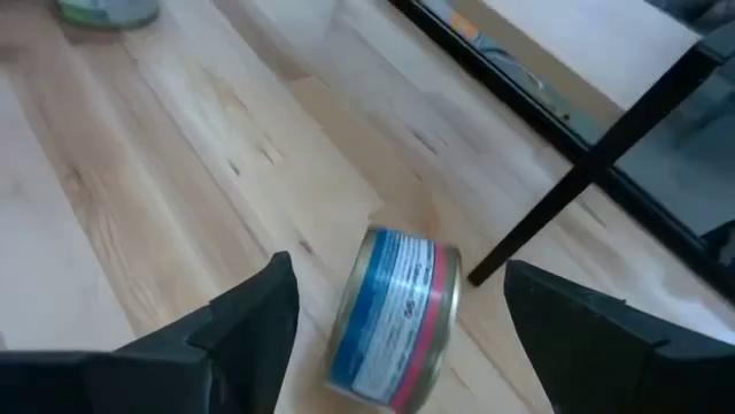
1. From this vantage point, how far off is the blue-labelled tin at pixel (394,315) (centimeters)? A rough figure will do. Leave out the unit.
14
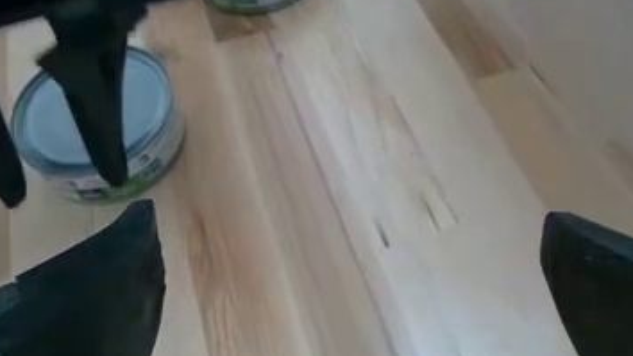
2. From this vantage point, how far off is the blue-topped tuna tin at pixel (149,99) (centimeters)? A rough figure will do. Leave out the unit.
30
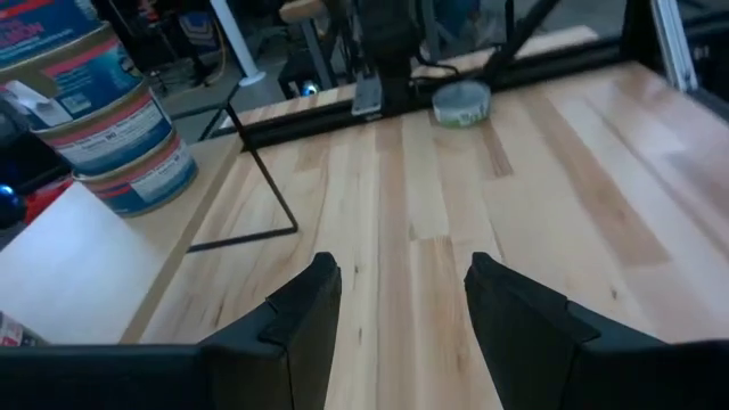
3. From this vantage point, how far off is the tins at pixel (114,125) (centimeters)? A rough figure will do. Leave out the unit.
26
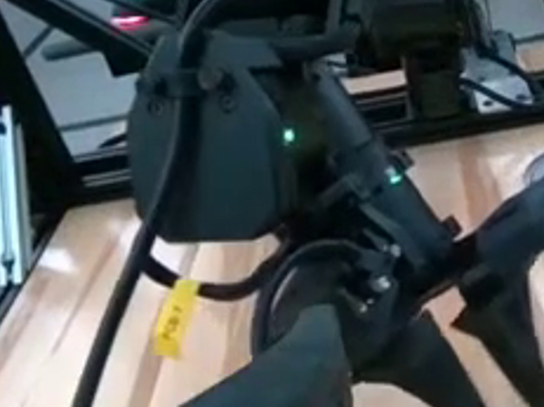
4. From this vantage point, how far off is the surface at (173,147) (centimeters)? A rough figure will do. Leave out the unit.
30
